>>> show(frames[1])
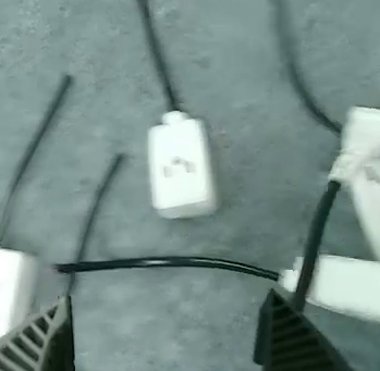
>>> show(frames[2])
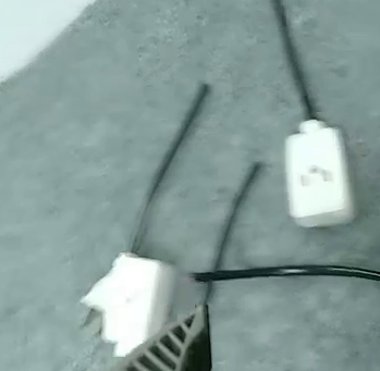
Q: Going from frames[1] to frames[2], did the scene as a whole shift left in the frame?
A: no
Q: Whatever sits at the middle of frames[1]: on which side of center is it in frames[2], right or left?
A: right
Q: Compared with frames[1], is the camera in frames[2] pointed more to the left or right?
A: left
